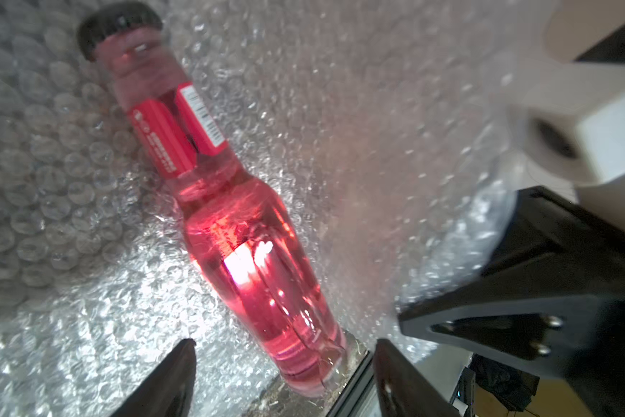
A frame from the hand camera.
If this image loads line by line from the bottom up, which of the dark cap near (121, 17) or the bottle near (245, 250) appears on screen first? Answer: the bottle
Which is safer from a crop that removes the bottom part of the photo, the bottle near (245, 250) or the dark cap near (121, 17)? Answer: the dark cap
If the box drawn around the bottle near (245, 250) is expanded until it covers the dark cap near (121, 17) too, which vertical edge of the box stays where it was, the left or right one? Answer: right
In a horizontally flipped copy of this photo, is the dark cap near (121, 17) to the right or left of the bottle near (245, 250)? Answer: right
